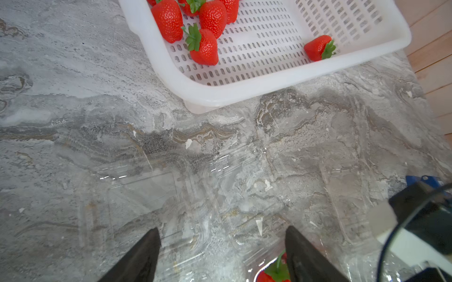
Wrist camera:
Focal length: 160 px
if the hand moves 4.6 cm straight ahead, does it still fall short of the empty containers near (146, 186)
Return a boolean.
Answer: True
right of the claw: the empty containers near (146, 186)? Return a boolean.
Answer: False
